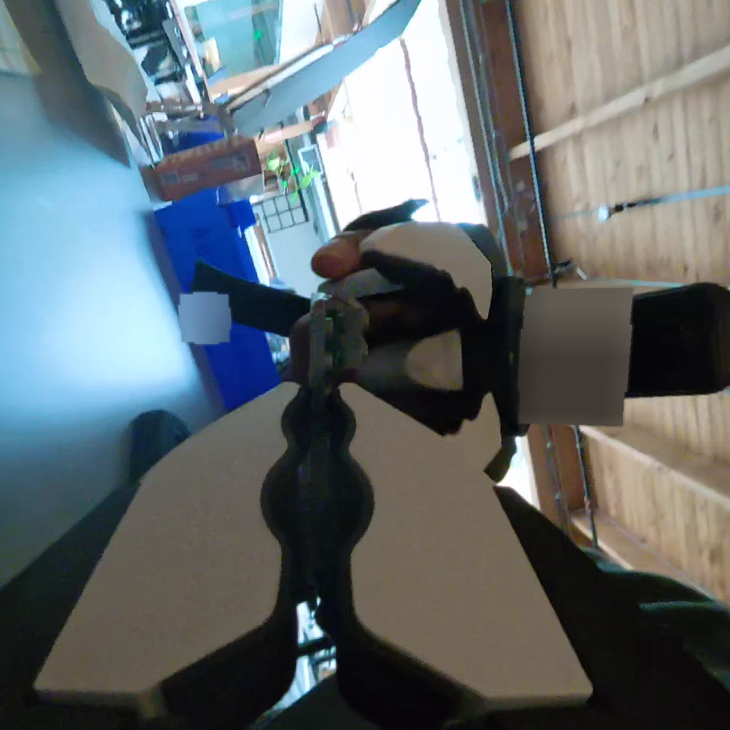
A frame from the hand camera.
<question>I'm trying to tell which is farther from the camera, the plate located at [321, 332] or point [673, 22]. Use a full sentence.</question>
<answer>Between point [673, 22] and the plate located at [321, 332], the one that lies farther from the camera is point [673, 22].</answer>
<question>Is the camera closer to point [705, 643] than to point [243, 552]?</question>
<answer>No.</answer>
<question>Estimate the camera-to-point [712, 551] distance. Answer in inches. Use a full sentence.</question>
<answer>Point [712, 551] lies at roughly 171.0 inches from the camera.</answer>
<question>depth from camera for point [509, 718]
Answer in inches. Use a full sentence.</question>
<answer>Looking through the camera, point [509, 718] is about 2.3 inches away.</answer>
